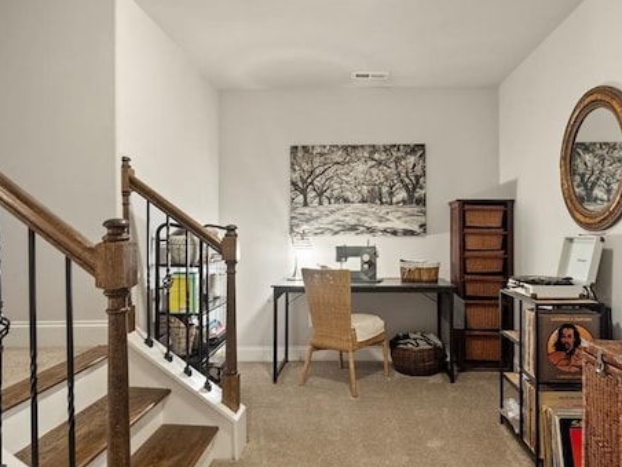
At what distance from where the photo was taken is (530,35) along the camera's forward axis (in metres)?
3.07

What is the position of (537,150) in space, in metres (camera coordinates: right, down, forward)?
(1.70, -0.62, 3.29)

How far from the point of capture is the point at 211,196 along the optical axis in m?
4.21

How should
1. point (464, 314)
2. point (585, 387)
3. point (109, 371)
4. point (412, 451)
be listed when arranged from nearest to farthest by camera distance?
point (109, 371), point (585, 387), point (412, 451), point (464, 314)

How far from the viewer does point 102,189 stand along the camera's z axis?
2621 millimetres

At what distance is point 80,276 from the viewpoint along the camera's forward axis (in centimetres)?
262

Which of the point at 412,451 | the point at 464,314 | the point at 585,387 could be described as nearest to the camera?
the point at 585,387

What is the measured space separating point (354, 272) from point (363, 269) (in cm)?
9

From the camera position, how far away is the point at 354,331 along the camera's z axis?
3.38 meters

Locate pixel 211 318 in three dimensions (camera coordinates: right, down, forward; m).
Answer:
(-0.70, 0.60, 3.30)

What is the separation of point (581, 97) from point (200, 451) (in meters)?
2.84

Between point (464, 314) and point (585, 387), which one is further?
point (464, 314)

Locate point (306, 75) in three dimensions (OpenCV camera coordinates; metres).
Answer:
(-0.03, -1.37, 3.97)

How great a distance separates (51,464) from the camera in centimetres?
165

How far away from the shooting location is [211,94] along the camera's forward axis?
4.24 m

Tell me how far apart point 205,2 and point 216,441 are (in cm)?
250

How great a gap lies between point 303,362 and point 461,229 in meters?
1.87

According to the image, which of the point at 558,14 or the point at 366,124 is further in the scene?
the point at 366,124

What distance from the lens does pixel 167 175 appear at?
3284 millimetres

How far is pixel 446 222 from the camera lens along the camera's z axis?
4214 millimetres

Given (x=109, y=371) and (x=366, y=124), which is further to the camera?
(x=366, y=124)

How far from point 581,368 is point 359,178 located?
2609mm

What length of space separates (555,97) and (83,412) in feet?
10.7
